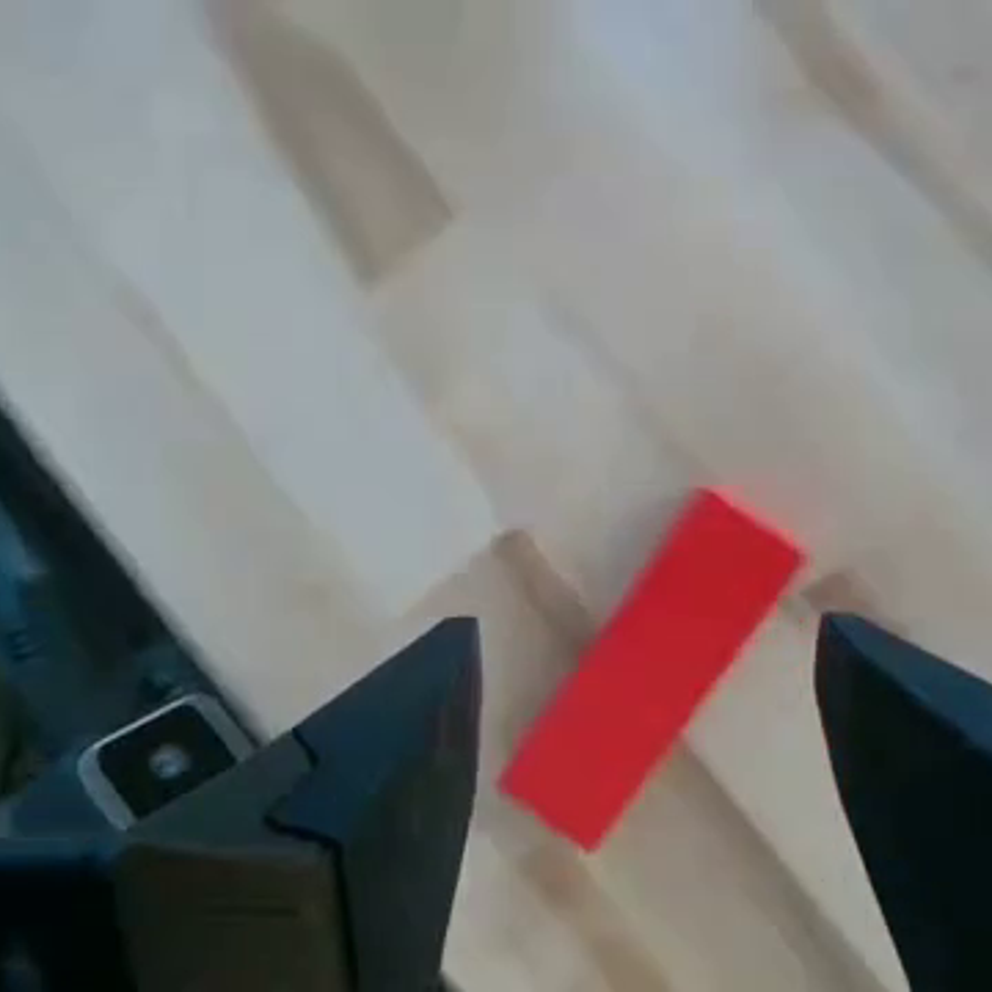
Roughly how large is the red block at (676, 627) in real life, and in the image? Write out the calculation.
True size ~ 9.1 cm
Endpoints: (538, 817), (758, 516)
Apparent size = sqrt((758 - 538)**2 + (817 - 516)**2) = 373 px
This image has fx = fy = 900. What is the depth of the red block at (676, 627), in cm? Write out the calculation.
Distance from the camera = focal length * true size / apparent size = 900 * 9.1 / 373 = 22.0 cm
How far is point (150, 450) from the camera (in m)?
0.24
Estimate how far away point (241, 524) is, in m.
0.24
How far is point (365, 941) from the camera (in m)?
0.07
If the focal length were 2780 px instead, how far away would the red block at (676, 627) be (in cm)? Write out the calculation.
Distance from the camera = focal length * true size / apparent size = 2780 * 9.1 / 373 = 67.8 cm
